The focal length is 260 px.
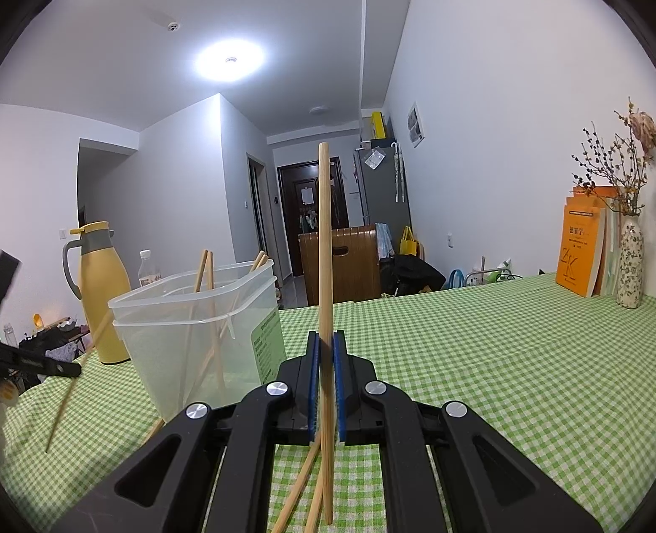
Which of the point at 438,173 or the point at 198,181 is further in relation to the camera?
the point at 198,181

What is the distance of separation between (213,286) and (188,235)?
286.6 cm

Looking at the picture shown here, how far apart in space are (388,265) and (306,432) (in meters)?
1.975

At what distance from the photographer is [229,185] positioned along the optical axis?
272.3 centimetres

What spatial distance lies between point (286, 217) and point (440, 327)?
4.661 meters

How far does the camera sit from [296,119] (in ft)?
12.366

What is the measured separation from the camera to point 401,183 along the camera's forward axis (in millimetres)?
2915

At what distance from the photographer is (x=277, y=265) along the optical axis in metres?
4.268

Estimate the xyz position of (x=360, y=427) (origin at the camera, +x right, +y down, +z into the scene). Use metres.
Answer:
(0.010, 0.047, 0.065)

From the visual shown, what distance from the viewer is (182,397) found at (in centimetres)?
18.8

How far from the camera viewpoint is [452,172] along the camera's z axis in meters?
1.509

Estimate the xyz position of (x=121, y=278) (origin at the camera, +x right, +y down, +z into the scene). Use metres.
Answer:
(-0.463, 0.024, 0.445)

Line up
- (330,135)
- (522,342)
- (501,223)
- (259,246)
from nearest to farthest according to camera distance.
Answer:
(522,342) < (501,223) < (259,246) < (330,135)

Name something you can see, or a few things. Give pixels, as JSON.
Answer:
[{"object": "clear plastic container", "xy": [198, 326]}]

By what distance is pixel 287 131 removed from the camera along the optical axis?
4237mm

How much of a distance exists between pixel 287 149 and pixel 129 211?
3080mm

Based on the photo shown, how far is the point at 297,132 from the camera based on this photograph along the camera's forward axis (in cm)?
426.8

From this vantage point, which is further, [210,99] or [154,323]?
[210,99]
